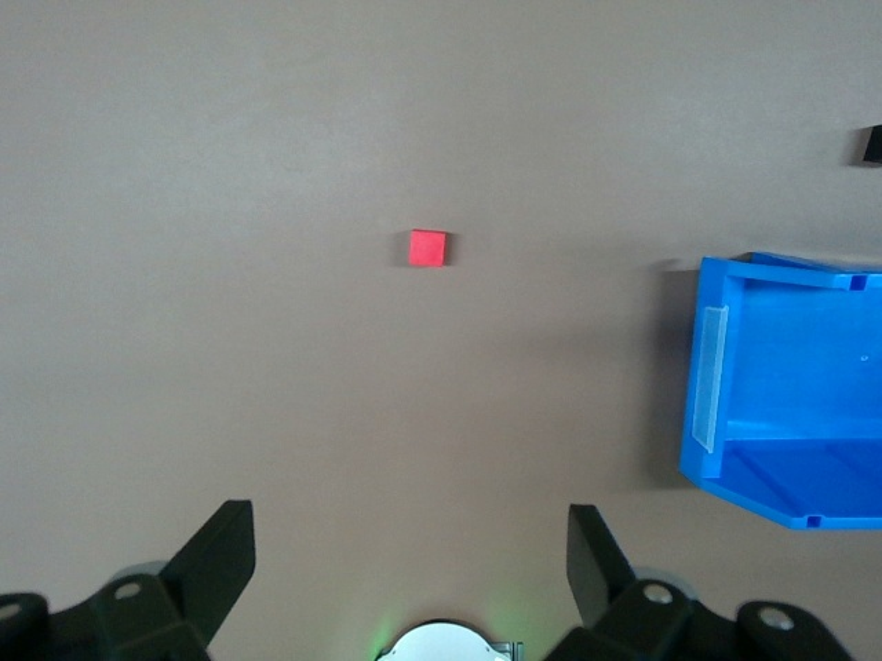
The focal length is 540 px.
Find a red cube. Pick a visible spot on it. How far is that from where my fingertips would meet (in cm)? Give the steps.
Where the fingertips would meet: at (411, 538), depth ≈ 16.4 cm
Red cube: at (427, 241), depth ≈ 55.6 cm
Ahead = object depth - fingertip depth = 55.6 - 16.4 = 39.2 cm
Right of the fingertips ≈ -0.8 cm
Down from the fingertips ≈ -16.1 cm
Straight-line distance = sqrt(ahead^2 + right^2 + down^2) = sqrt(39.2^2 + (-0.8)^2 + (-16.1)^2) = 42.4 cm
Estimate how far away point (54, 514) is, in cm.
67.7
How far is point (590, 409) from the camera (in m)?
0.620
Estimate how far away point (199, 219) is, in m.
0.580
